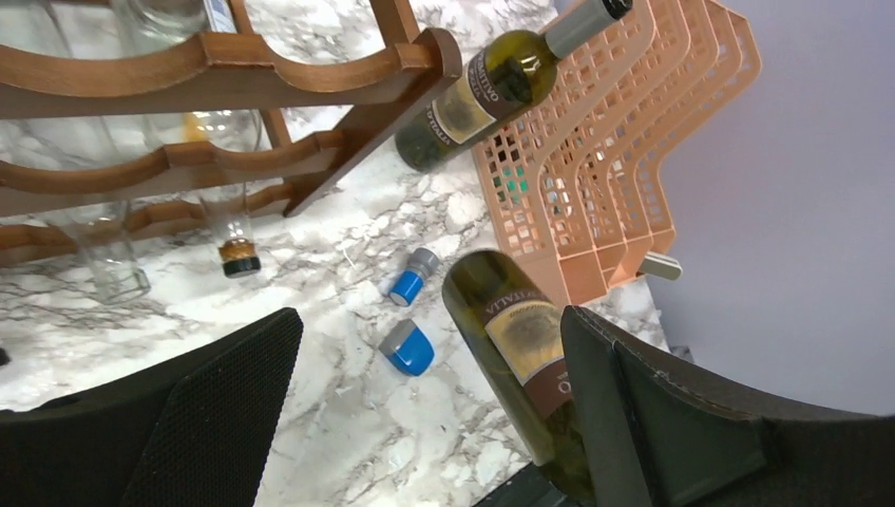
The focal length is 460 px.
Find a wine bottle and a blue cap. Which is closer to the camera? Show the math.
Wine bottle: pixel (508, 79), depth ≈ 42.0 cm
Blue cap: pixel (405, 345), depth ≈ 47.5 cm
Compare the depths: 42.0 < 47.5
Answer: wine bottle
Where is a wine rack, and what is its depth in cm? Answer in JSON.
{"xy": [219, 71], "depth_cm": 18.1}
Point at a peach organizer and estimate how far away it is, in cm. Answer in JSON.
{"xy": [570, 163], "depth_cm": 61.4}
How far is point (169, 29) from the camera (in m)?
0.351
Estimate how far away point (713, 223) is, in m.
0.787
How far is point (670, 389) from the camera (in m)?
0.082
